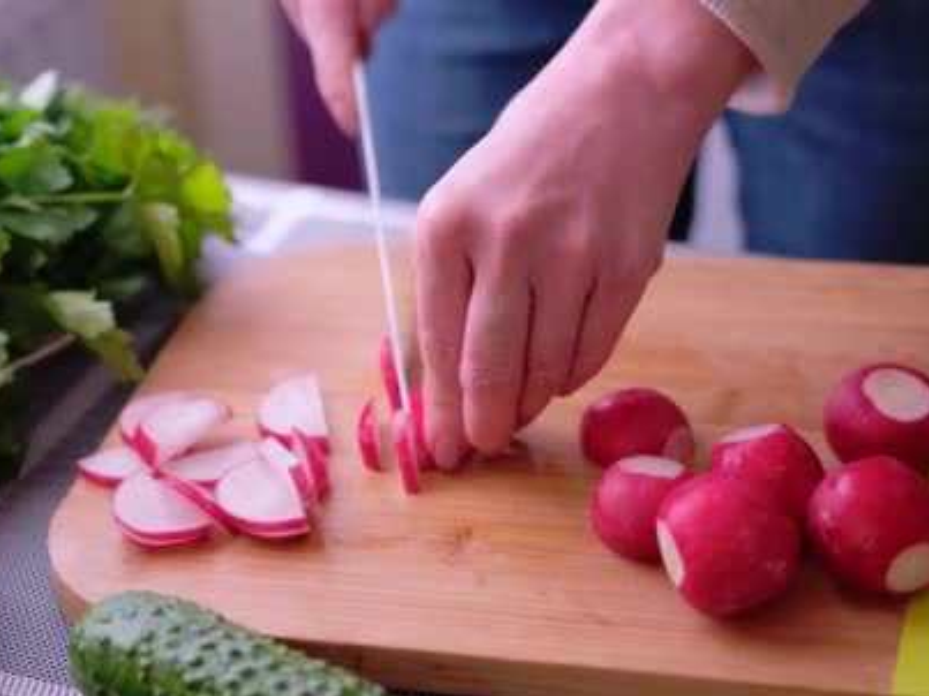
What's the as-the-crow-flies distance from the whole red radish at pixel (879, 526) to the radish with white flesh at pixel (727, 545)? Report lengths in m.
0.047

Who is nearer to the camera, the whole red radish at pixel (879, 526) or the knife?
whole red radish

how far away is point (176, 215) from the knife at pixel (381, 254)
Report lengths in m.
0.104

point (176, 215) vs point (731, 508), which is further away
point (176, 215)

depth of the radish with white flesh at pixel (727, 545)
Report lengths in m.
0.751

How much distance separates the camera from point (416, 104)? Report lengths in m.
1.038

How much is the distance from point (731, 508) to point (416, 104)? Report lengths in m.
0.339

